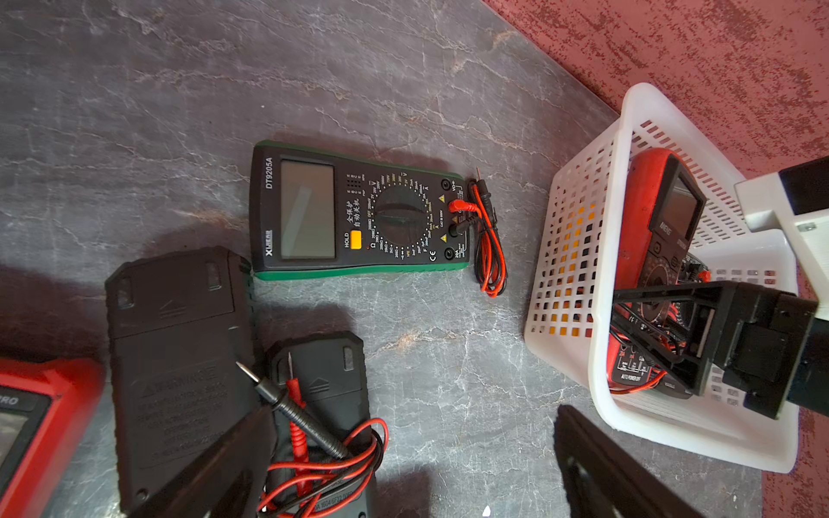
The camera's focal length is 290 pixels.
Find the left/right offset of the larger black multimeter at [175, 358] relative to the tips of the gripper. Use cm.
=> 11.9 centimetres left
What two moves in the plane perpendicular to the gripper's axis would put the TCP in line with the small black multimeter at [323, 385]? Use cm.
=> 5.6 centimetres left / 6.3 centimetres down
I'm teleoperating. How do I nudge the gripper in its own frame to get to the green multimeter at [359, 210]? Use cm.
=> 3.9 centimetres left / 2.0 centimetres up / 14.1 centimetres forward
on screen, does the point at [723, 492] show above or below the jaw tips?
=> below
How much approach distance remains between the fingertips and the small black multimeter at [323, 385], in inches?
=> approximately 2.7 inches
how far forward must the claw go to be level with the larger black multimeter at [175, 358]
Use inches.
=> approximately 1.8 inches
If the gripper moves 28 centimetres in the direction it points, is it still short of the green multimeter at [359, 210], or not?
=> nope
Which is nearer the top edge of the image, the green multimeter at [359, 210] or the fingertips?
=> the green multimeter at [359, 210]
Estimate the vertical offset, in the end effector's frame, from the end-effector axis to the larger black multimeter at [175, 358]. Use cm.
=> 2.1 centimetres down
